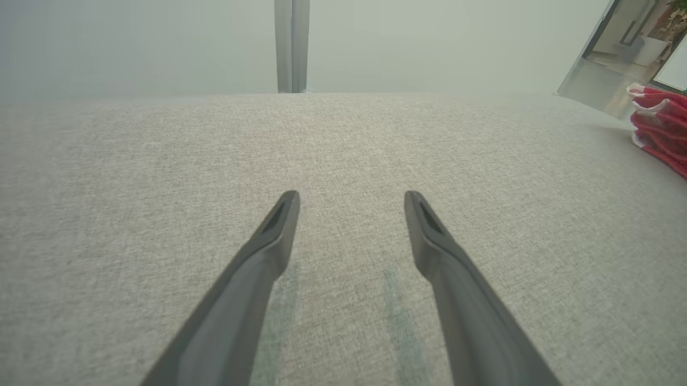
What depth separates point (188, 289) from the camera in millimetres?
113

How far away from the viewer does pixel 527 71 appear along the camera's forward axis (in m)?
0.838

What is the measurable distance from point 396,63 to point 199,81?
0.470 metres

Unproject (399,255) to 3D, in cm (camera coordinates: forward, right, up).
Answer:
(14.0, 3.0, -3.8)

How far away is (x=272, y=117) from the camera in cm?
24.4

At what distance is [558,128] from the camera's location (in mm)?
316

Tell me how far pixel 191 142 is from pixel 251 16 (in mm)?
429

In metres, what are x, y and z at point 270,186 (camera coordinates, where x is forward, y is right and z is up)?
(0.168, -0.046, -0.001)

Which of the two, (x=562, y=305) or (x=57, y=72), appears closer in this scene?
(x=562, y=305)

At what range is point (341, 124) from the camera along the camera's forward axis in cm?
24.7

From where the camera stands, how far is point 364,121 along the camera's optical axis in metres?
0.259

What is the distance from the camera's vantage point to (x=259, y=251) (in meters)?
0.075

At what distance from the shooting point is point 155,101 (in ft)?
0.864

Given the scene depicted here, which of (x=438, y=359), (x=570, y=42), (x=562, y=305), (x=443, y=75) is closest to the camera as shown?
(x=438, y=359)

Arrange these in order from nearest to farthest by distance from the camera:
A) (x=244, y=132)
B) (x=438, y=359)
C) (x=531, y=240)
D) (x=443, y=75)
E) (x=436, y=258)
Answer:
(x=436, y=258) → (x=438, y=359) → (x=531, y=240) → (x=244, y=132) → (x=443, y=75)

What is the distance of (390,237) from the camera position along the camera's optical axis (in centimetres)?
14.8

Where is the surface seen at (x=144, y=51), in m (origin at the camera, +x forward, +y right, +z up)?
(0.470, -0.367, 0.247)

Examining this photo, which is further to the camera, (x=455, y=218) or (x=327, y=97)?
(x=327, y=97)

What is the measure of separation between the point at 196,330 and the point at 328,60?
650 millimetres

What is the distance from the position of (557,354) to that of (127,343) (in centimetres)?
18.0

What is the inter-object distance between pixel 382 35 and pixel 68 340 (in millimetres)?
701

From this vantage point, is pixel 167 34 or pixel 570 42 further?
pixel 570 42

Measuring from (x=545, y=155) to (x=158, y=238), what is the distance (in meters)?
0.318
